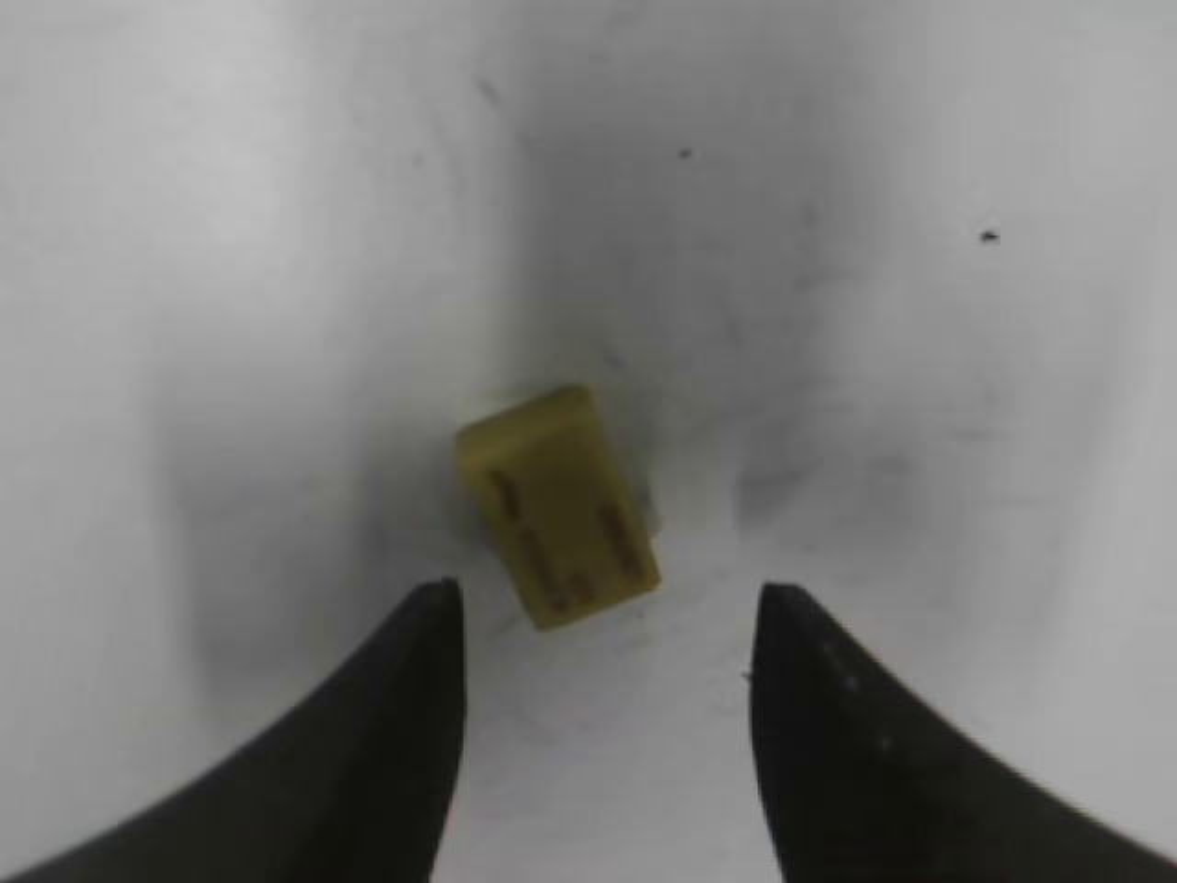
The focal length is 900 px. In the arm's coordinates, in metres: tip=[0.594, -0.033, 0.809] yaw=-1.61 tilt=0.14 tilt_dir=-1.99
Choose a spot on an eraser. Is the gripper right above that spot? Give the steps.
Eraser: at (558, 504)
Where the gripper would land: (586, 564)
Offset right in the picture ≈ -0.004 m
Offset up in the picture ≈ 0.011 m
Picture right, in the arm's axes = (cos(yaw), sin(yaw)) = (cos(-1.61), sin(-1.61)) = (-0.039, -0.999)
Picture up, in the arm's axes = (-sin(yaw), cos(yaw)) = (0.999, -0.039)
Move = offset right · picture right + offset up · picture up = -0.004 · (-0.039, -0.999) + 0.011 · (0.999, -0.039) = (0.011, 0.004) m
Target = tip + move = (0.594, -0.033) + (0.011, 0.004) = (0.605, -0.029) m
Length of the move = √(0.011² + 0.004²) = 0.012 m
Lined up (within 0.02 m)? 0.012 < 0.02, so yes
